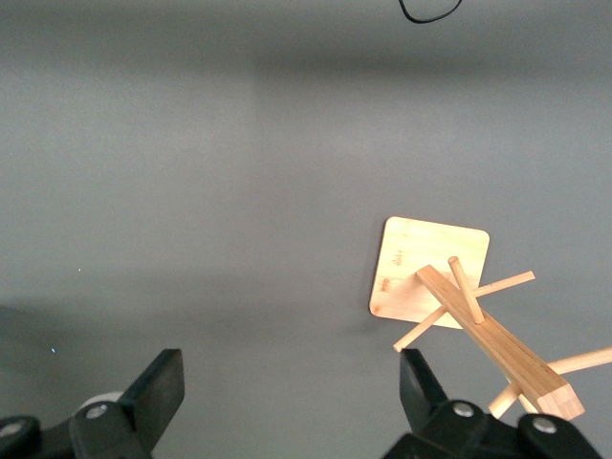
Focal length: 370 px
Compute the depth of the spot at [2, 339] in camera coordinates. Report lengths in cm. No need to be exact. Approximately 62 centimetres.
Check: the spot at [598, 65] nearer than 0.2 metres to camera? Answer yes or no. No
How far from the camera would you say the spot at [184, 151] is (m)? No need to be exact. 0.57 metres from the camera.
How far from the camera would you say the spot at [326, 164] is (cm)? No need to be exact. It's about 57 centimetres away.
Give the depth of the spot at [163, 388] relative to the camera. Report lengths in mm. Depth: 131 millimetres.
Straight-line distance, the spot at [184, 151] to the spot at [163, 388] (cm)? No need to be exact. approx 49 centimetres
